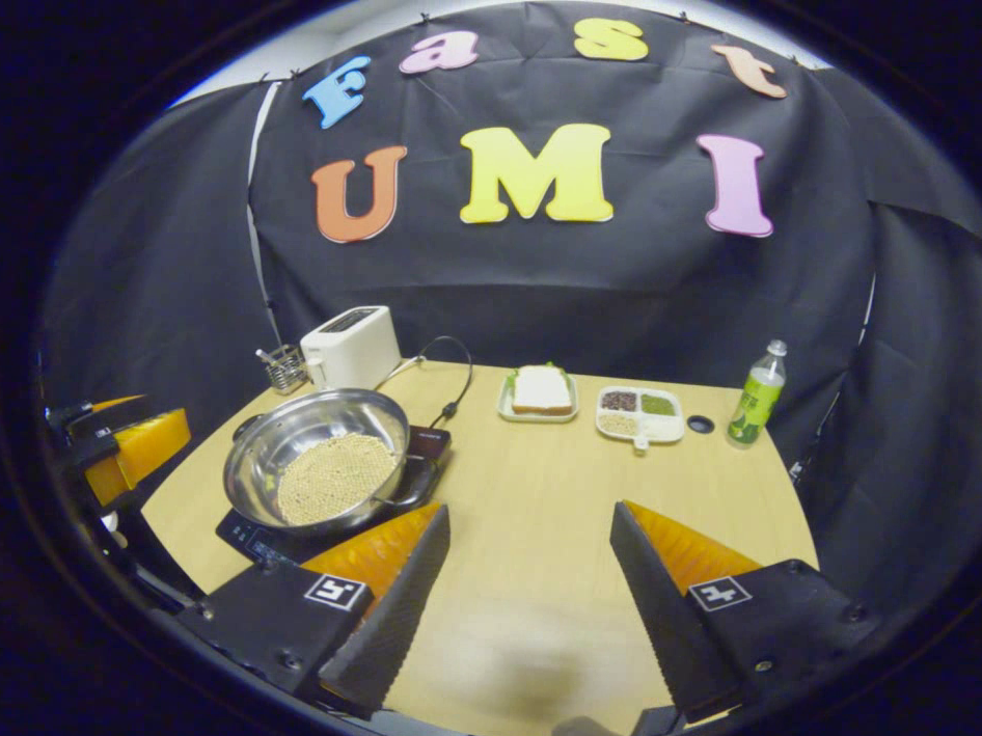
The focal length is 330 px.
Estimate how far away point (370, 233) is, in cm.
73.0
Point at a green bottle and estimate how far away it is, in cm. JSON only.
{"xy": [763, 385], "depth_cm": 43.0}
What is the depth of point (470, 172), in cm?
67.4
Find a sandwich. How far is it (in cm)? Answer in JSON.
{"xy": [542, 398], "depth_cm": 61.2}
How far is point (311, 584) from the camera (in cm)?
6.2
